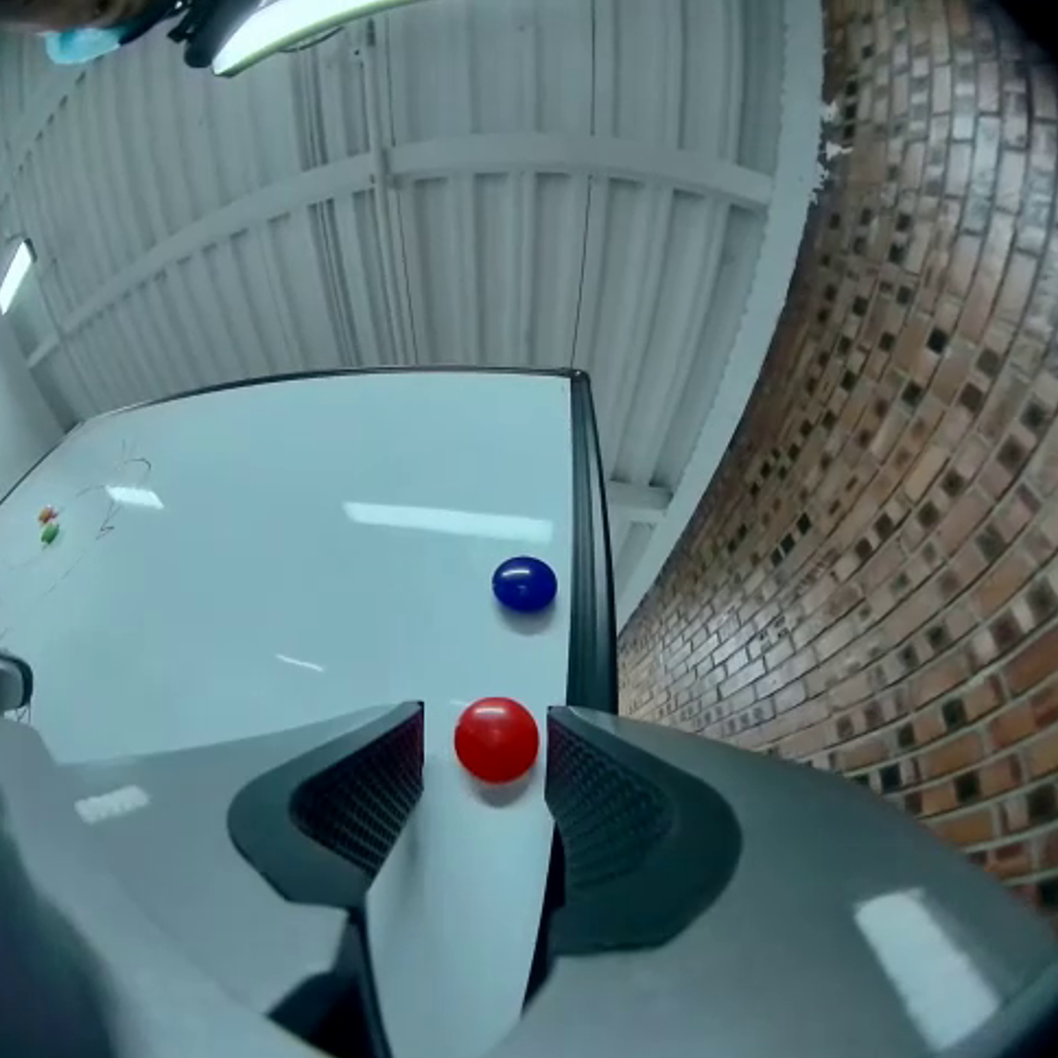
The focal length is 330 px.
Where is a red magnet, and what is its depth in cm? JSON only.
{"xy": [495, 739], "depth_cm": 9.8}
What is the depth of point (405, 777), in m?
0.085
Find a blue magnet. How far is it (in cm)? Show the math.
Position in the image: (525, 584)
Opposite edges: (492, 584), (556, 584)
Apparent span = 556 - 492 = 64 px
True span: about 2.8 cm
Distance = focal length * true span / apparent span = 330 * 2.8 / 64 = 14.4 cm
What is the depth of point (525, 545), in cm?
17.2
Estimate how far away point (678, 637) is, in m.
1.248
